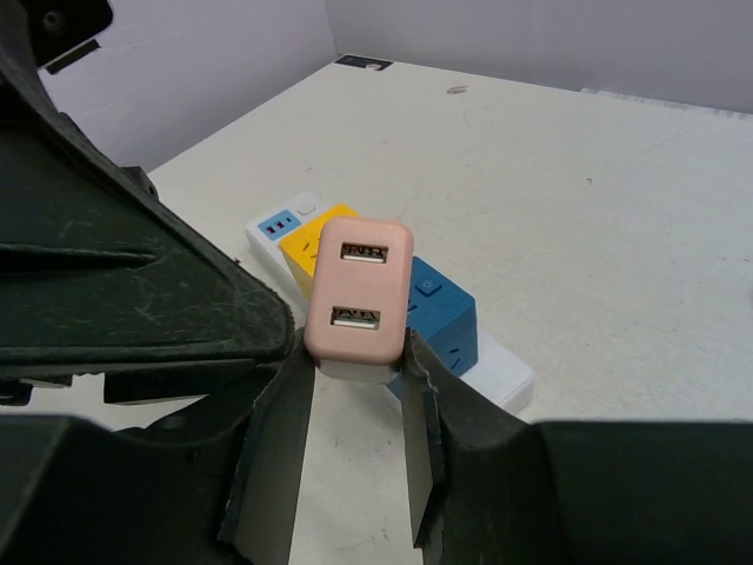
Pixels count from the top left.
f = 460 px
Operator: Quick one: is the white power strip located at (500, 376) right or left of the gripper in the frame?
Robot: Right.
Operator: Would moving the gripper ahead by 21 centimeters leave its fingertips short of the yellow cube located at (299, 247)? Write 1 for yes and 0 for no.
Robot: 0
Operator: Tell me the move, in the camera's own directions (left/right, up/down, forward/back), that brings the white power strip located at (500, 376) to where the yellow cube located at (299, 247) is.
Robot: 13.3 centimeters to the left; 8.4 centimeters up; 3.0 centimeters forward.
